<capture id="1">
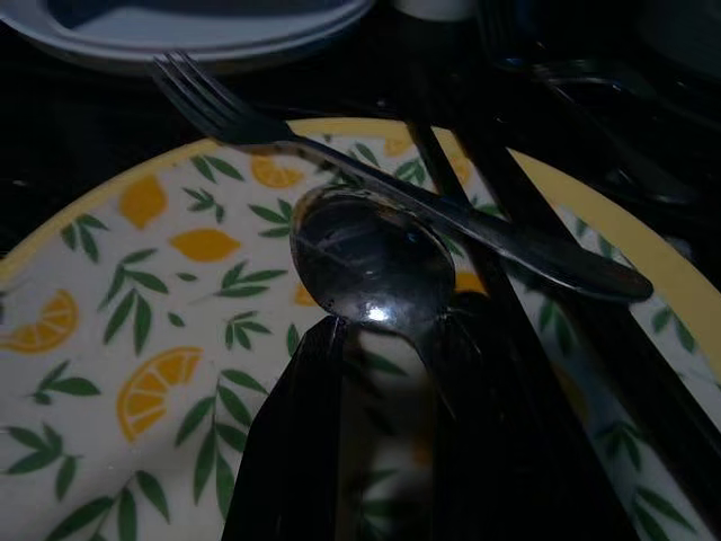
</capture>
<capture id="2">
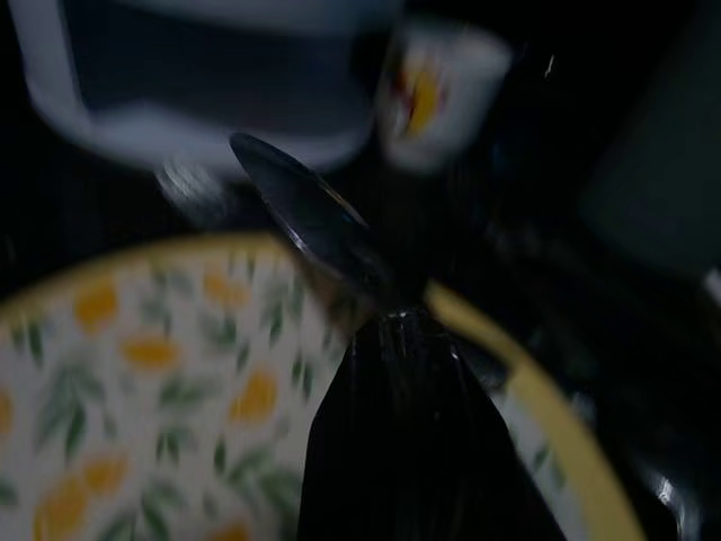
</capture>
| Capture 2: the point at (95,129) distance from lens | 24.5cm |
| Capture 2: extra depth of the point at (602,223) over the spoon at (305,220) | 19.0cm |
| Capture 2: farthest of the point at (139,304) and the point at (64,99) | The point at (64,99) |
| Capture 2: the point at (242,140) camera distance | 14.0cm |
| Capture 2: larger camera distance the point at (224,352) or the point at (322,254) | The point at (224,352) |
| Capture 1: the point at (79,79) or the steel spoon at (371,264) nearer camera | The steel spoon at (371,264) |
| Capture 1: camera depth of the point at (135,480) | 9.9cm |
